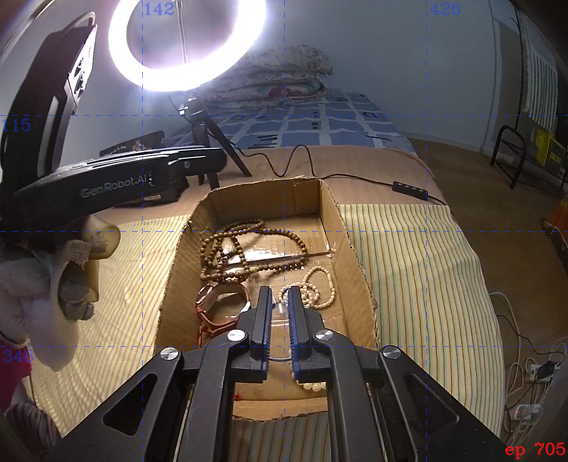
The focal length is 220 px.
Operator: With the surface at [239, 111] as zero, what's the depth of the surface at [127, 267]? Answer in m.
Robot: approx. -0.678 meters
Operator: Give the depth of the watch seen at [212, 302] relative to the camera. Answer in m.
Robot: approx. 0.223 meters
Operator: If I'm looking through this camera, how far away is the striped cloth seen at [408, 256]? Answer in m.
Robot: approx. 0.243 meters
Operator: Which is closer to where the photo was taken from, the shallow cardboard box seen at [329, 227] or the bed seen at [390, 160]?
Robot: the shallow cardboard box
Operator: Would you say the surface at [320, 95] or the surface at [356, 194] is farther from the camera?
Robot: the surface at [320, 95]
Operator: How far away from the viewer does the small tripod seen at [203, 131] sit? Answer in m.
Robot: approx. 0.323 meters
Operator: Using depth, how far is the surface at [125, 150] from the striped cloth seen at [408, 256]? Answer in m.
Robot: approx. 0.566 meters
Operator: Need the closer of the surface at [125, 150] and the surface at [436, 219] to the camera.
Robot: the surface at [436, 219]
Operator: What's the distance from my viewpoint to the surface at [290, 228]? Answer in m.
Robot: approx. 0.304 meters
